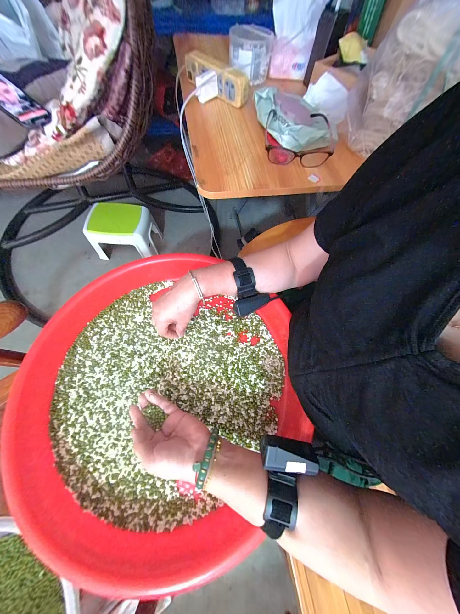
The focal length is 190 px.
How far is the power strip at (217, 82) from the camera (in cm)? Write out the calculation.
Endpoints: (184, 64), (248, 95)
Physical size ≈ 18.2 cm
Size in the image = √((248 - 184)² + (95 - 64)²) = 71 px
Distance = focal length × physical size / size in the image = 190 × 18.2 / 71 = 48.7 cm
